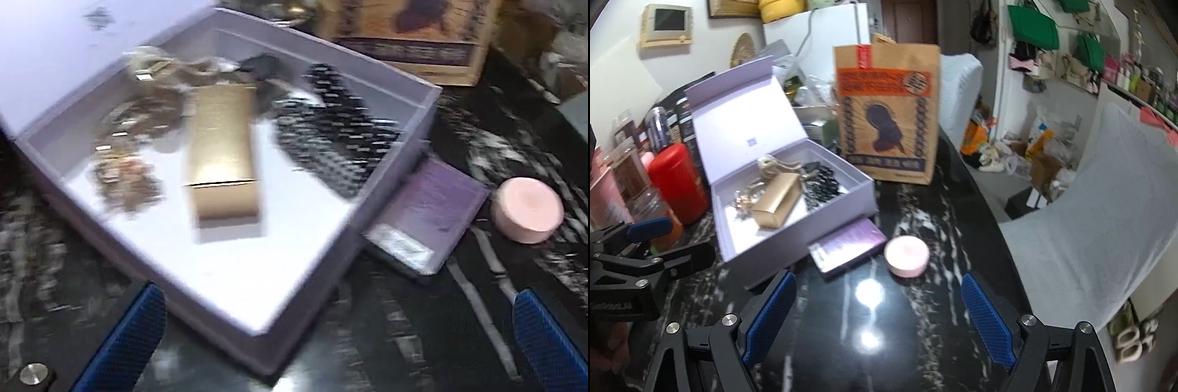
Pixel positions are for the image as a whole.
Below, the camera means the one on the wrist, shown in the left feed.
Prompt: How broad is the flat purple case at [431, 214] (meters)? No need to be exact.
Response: About 0.05m, judging by the image.

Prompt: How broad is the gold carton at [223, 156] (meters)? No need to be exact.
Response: About 0.04m, judging by the image.

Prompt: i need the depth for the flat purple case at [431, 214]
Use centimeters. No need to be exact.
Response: 28cm from the camera.

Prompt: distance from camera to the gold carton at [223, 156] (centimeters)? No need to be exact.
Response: The depth is 26cm.

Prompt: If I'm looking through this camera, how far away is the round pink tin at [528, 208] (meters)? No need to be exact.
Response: Approximately 0.28m.

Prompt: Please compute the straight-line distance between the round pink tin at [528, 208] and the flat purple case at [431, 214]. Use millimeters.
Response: The distance is about 74mm.

